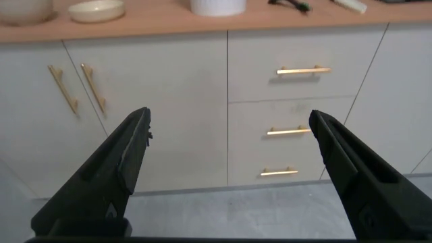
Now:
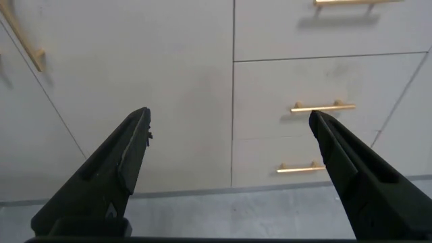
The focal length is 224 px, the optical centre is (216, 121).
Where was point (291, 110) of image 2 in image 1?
[268, 133]
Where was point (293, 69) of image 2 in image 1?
[267, 107]
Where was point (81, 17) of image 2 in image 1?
[132, 81]
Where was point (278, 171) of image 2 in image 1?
[262, 174]
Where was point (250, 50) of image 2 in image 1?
[238, 97]
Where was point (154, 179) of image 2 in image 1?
[170, 181]
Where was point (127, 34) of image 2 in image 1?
[160, 89]
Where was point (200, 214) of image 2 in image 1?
[204, 207]
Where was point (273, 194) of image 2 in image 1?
[260, 191]
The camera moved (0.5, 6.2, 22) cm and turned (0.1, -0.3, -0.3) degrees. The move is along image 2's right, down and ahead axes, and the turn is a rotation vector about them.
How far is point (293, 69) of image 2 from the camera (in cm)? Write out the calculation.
Same point in image 1: (267, 107)
Lens distortion: small
Corrected for the turn = (267, 107) rotated by (-0.1, 0.3, 0.3) degrees = (268, 108)
Shift in y = 108 - 69 = 39 px
Pixels from centre = 108 - 121 = -13 px
Depth = (focal length × move down - pixels from centre × move ahead) / shift = (224 × 6.2 - (-13) × 22) / 39 = (1388.8 - (-286)) / 39 = 1674.8 / 39 = 42.9 cm
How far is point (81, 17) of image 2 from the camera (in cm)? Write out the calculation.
Same point in image 1: (132, 81)
Lens distortion: small
Corrected for the turn = (132, 81) rotated by (-0.1, 0.3, 0.3) degrees = (134, 81)
Shift in y = 81 - 17 = 64 px
Pixels from centre = 81 - 121 = -40 px
Depth = (focal length × move down - pixels from centre × move ahead) / shift = (224 × 6.2 - (-40) × 22) / 64 = (1388.8 - (-880)) / 64 = 2268.8 / 64 = 35.5 cm
